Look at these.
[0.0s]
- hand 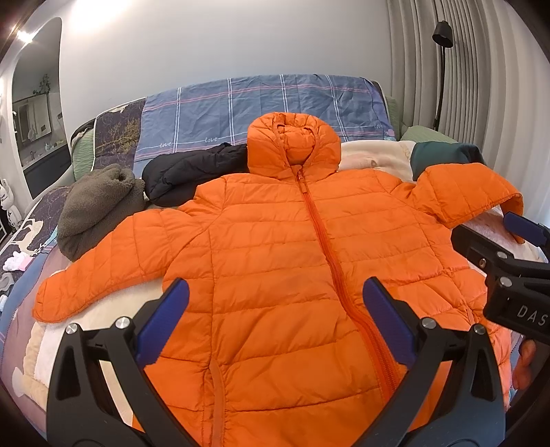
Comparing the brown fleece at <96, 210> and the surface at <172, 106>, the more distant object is the surface at <172, 106>.
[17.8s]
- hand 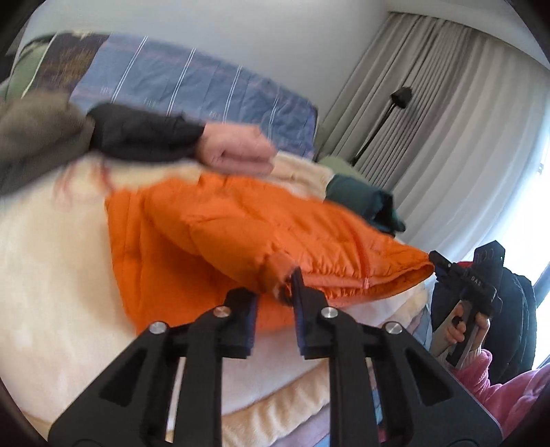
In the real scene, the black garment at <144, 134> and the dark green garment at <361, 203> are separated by 24.5 inches, point to point.
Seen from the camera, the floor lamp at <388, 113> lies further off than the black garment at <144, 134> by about 36.6 inches.
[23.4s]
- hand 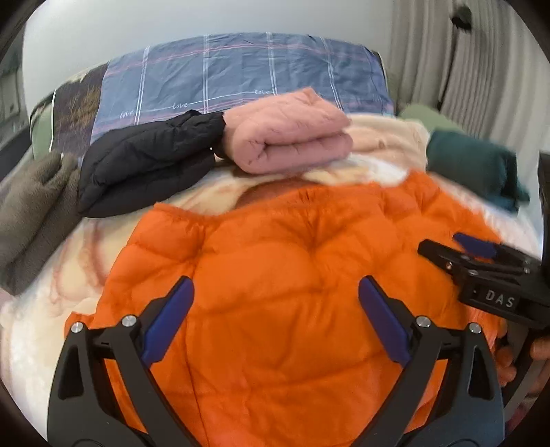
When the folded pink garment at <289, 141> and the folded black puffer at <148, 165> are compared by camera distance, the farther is the folded pink garment.
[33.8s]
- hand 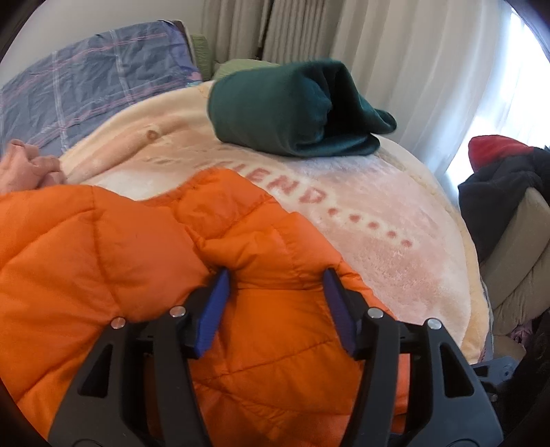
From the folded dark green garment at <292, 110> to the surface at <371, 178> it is 5.2 inches.
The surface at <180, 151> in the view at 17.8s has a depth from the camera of 16.8 inches.
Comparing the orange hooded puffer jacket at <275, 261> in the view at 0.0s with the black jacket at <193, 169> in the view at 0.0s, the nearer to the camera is the orange hooded puffer jacket.
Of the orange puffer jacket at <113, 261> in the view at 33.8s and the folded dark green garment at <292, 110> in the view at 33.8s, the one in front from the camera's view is the orange puffer jacket.
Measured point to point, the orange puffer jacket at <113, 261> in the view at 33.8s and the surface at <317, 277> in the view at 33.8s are 4.2 inches apart.
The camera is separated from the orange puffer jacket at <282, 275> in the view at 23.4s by 5.2 inches.
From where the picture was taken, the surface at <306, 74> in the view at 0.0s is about 41.9 inches away.
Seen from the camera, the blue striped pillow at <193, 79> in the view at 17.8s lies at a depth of 35.1 inches.
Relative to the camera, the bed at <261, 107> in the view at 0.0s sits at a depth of 41.4 inches.
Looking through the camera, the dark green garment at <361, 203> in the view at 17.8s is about 25.1 inches away.
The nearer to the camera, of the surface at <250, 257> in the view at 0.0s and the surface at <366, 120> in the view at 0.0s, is the surface at <250, 257> in the view at 0.0s.
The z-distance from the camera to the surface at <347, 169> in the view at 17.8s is 52.9 inches.
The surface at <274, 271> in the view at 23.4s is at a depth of 5.3 inches.
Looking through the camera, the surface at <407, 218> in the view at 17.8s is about 47.0 inches away.
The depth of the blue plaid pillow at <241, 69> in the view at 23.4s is 30.4 inches.
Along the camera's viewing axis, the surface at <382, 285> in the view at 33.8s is 6.1 inches out.
